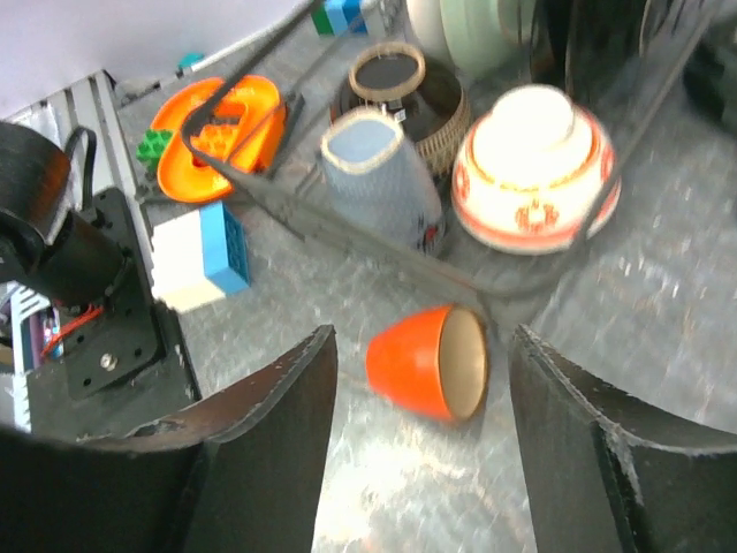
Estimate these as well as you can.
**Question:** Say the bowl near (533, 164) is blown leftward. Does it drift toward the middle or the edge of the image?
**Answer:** the middle

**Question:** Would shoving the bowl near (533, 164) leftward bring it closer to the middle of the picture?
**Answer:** yes

